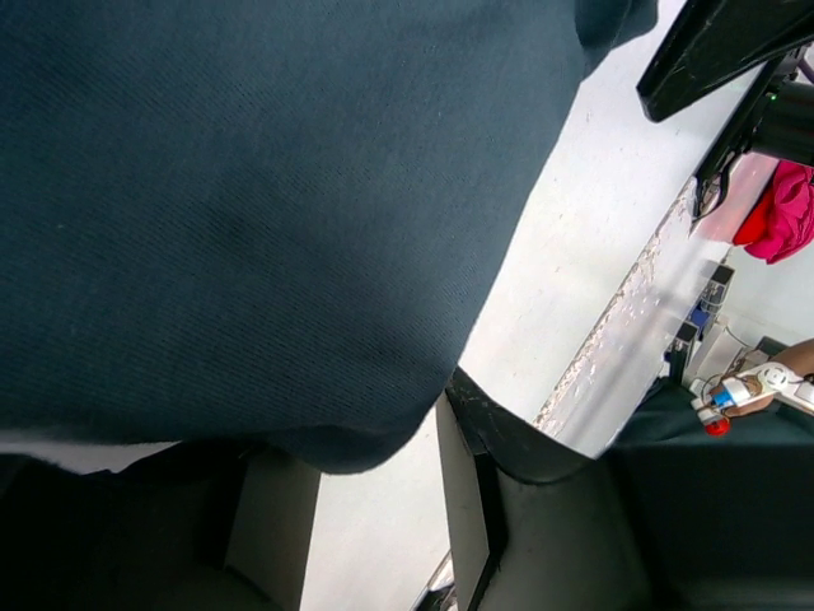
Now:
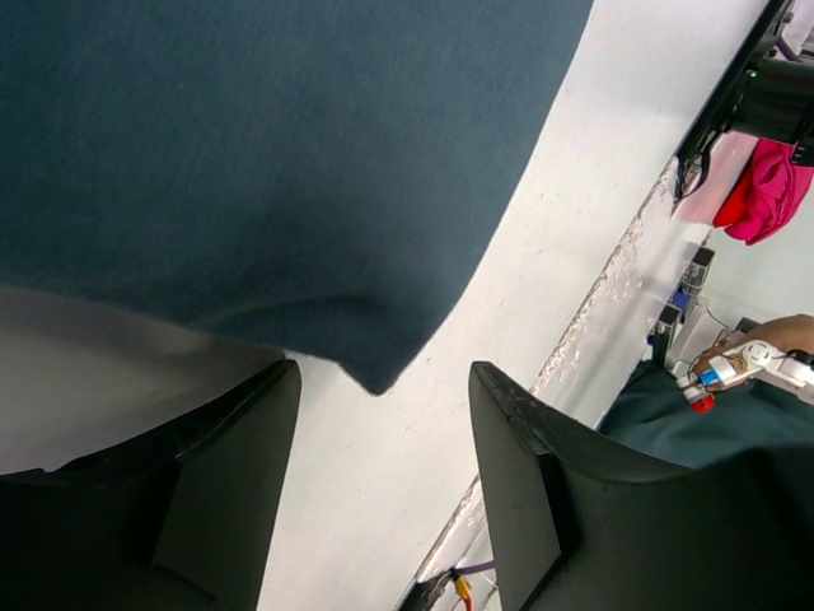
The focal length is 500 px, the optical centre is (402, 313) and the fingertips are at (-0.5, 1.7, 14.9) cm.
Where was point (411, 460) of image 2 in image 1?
[429, 467]
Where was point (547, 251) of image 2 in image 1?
[565, 268]
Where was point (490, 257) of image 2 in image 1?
[509, 274]
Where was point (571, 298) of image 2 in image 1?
[588, 314]
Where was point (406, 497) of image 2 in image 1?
[422, 503]
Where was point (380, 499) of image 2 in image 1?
[398, 505]
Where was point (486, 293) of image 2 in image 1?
[505, 307]
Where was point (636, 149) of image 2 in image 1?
[654, 170]
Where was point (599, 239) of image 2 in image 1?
[617, 257]
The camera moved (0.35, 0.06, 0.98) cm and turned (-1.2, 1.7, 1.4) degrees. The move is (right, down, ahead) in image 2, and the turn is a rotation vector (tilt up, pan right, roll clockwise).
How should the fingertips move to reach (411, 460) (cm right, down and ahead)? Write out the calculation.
Match in image 1: (429, 467)
Lens distortion: small
Without the rotation = (429, 467) rotated by (1.2, -1.7, -1.4) degrees = (418, 455)
Parallax in x = 418 − 411 = 7 px, too small to triangulate
Depth by eye ≈ 26.7 cm
Right of the camera = (x − centre x) × depth / focal length = (411 − 402) × 26.7 / 500 = 0.5 cm
Down from the camera = (y − centre y) × depth / focal length = (460 − 313) × 26.7 / 500 = 7.8 cm
From the fingertips = (right, down, depth) − fingertips = (0.5, 7.8, 26.7) − (-0.5, 1.7, 14.9) = (1.0, 6.1, 11.8) cm
Between the fingers? no
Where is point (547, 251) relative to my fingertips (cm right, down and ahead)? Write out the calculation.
Match in image 1: (565, 268)
Lens distortion: small
Without the rotation = (565, 268) rotated by (1.2, -1.7, -1.4) degrees = (548, 254)
Parallax in y = 254 − 251 = 3 px, too small to triangulate
Depth by eye ≈ 27.8 cm
Right of the camera = (x − centre x) × depth / focal length = (547 − 402) × 27.8 / 500 = 8.1 cm
Down from the camera = (y − centre y) × depth / focal length = (251 − 313) × 27.8 / 500 = -3.4 cm
From the fingertips = (right, down, depth) − fingertips = (8.1, -3.4, 27.8) − (-0.5, 1.7, 14.9) = (8.6, -5.1, 12.9) cm
Between the fingers? no
